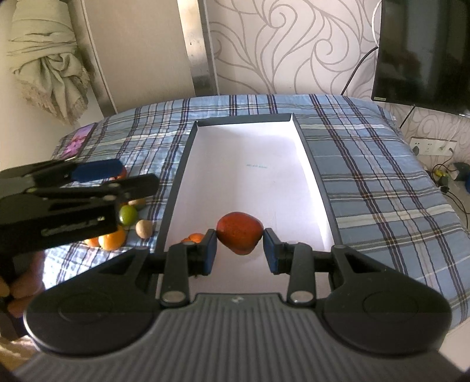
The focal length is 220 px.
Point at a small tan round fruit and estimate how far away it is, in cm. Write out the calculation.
Location: (144, 227)
Edges: (144, 219), (144, 239)
Size in the image = 239 - 219 = 20 px
True size: about 2.4 cm
Distance from the camera = focal length * true size / size in the image = 220 * 2.4 / 20 = 26.4 cm
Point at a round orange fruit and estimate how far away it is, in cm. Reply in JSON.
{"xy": [110, 241], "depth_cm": 23.0}
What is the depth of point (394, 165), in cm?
30.0
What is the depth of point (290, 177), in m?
0.301
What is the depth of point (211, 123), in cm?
37.3
